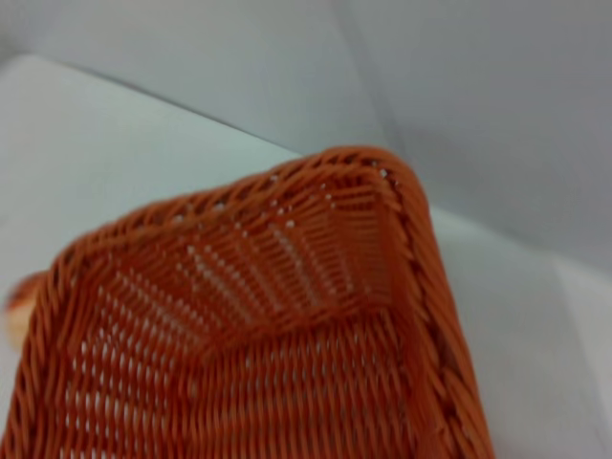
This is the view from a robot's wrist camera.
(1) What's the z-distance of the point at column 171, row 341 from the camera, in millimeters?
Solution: 339 millimetres
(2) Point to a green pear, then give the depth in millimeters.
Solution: I don't see a green pear.
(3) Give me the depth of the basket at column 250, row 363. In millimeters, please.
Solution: 334 millimetres
